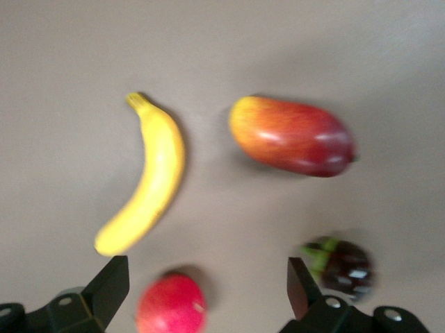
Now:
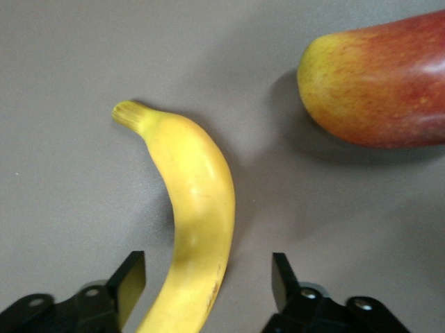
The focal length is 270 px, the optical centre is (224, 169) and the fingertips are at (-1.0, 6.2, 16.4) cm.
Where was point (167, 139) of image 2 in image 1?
[153, 125]
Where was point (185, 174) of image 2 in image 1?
[157, 147]
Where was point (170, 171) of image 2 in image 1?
[149, 142]
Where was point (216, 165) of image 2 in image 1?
[176, 147]
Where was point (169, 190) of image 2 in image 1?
[146, 153]
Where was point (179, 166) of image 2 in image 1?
[155, 142]
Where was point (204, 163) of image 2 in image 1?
[169, 144]
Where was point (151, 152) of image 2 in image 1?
[142, 129]
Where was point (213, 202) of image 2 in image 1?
[169, 166]
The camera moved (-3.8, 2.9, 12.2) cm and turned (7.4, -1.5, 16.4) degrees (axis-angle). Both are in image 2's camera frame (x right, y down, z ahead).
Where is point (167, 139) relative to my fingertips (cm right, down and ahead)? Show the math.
Same point in image 1: (153, 125)
Lens distortion: small
Corrected for the turn = (153, 125) rotated by (-7.4, 1.5, -16.4) degrees = (156, 180)
Parallax in y = 180 − 139 = 41 px
Pixels from centre = 180 − 169 = 11 px
Depth = (focal length × move down − pixels from centre × move ahead) / parallax = (270 × 2.9 − 11 × 12.2) / 41 = (783 − 134.2) / 41 = 648.8 / 41 = 15.8 cm
Right of the camera = (x − centre x) × depth / focal length = (167 − 224) × 15.8 / 270 = -3.3 cm
Down from the camera = (y − centre y) × depth / focal length = (139 − 169) × 15.8 / 270 = -1.8 cm
From the fingertips = (right, down, depth) − fingertips = (-3.3, -1.8, 15.8) − (-1.0, 6.2, 16.4) = (-2.3, -8.0, -0.6) cm
Between the fingers? no
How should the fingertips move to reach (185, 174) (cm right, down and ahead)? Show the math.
Same point in image 1: (157, 147)
Lens distortion: small
Corrected for the turn = (157, 147) rotated by (-7.4, 1.5, -16.4) degrees = (166, 200)
Parallax in y = 200 − 174 = 26 px
Pixels from centre = 200 − 169 = 31 px
Depth = (focal length × move down − pixels from centre × move ahead) / parallax = (270 × 2.9 − 31 × 12.2) / 26 = (783 − 378.2) / 26 = 404.8 / 26 = 15.6 cm
Right of the camera = (x − centre x) × depth / focal length = (185 − 224) × 15.6 / 270 = -2.3 cm
Down from the camera = (y − centre y) × depth / focal length = (174 − 169) × 15.6 / 270 = 0.3 cm
From the fingertips = (right, down, depth) − fingertips = (-2.3, 0.3, 15.6) − (-1.0, 6.2, 16.4) = (-1.3, -5.9, -0.8) cm
Between the fingers? no
